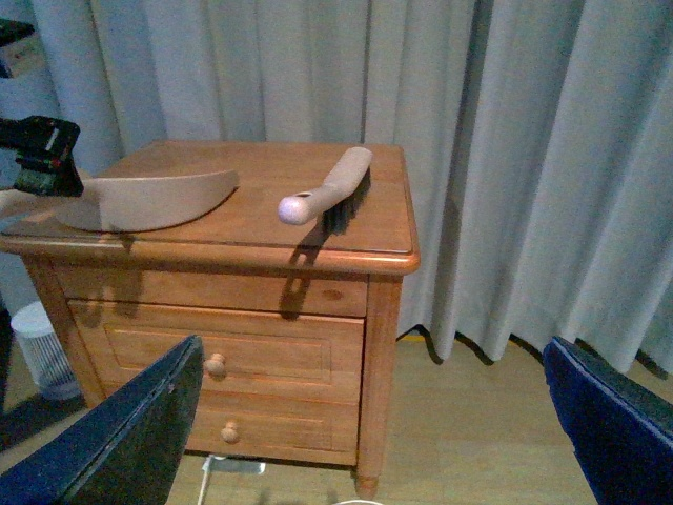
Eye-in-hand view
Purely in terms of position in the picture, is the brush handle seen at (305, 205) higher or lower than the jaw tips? higher
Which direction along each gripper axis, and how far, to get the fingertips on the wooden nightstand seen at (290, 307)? left: 0.063 m, down: 0.228 m, forward: 0.321 m
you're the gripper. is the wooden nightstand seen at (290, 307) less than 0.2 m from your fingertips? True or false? false
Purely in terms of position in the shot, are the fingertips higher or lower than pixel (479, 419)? higher
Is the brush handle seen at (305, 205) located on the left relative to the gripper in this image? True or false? true
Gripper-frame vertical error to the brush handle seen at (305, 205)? down: 0.055 m
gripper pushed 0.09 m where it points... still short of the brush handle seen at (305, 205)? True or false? true
